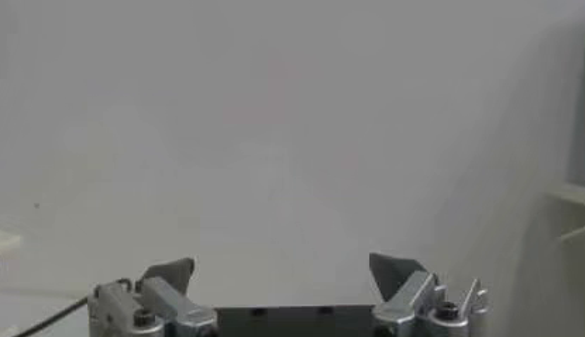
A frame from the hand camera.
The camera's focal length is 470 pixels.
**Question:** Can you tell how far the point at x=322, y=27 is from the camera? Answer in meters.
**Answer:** 0.593 m

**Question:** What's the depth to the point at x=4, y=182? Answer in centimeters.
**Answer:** 64.2 cm

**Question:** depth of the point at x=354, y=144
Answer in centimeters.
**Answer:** 61.2 cm

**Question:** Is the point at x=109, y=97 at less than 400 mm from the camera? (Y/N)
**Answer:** N

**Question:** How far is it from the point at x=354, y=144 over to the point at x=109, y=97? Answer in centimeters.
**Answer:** 33.6 cm

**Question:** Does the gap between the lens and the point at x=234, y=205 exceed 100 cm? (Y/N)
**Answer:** N

